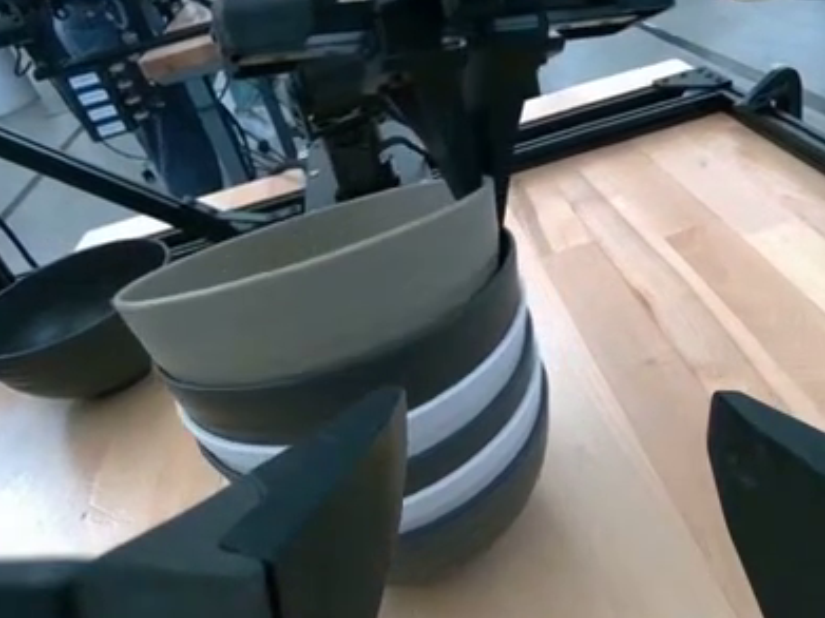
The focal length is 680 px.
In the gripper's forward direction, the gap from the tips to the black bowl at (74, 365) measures 0.300 m.
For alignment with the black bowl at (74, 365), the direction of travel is left.
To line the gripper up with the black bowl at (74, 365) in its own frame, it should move 0.289 m left and 0.133 m down.
